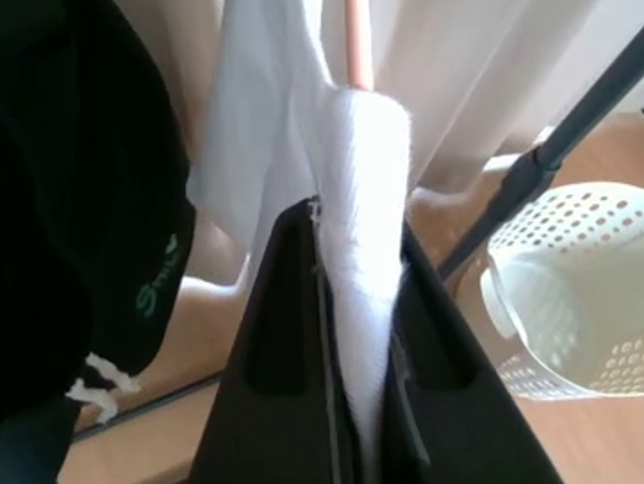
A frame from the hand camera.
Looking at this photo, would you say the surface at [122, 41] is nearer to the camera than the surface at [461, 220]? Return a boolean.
true

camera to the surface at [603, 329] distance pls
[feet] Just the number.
3.9

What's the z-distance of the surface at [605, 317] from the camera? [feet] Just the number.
4.0

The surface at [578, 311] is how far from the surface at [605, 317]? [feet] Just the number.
0.2

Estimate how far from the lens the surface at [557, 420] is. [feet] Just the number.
3.9

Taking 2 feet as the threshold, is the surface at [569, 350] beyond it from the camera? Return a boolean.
true

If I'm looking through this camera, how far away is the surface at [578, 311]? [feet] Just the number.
4.1

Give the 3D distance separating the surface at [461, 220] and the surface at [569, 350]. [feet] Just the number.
1.1

